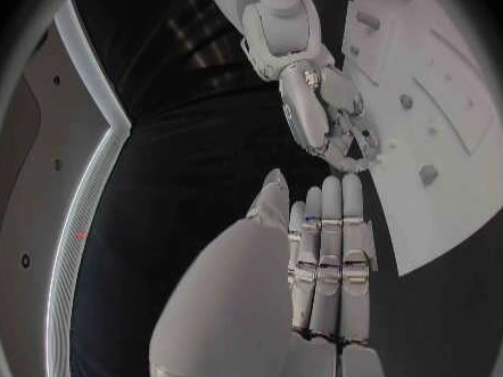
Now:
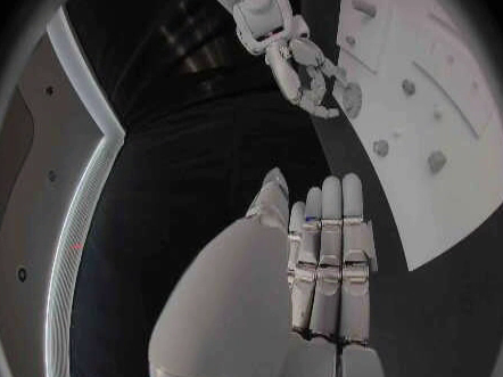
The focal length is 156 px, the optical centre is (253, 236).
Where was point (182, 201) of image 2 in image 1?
[186, 195]
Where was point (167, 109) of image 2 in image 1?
[174, 104]
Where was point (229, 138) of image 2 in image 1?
[234, 135]
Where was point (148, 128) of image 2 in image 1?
[154, 121]
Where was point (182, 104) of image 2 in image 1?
[189, 99]
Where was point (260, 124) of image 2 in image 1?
[265, 123]
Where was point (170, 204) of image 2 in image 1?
[174, 197]
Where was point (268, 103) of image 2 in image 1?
[273, 102]
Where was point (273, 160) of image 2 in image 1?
[274, 160]
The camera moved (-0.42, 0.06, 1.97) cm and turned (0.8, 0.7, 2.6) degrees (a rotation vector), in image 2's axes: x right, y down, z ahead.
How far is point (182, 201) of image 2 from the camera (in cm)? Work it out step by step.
In image 1: (186, 195)
Lens distortion: too large to triangulate
Depth: about 86.6 cm
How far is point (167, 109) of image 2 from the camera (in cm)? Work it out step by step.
In image 1: (174, 104)
Lens distortion: too large to triangulate
Depth: about 121.5 cm
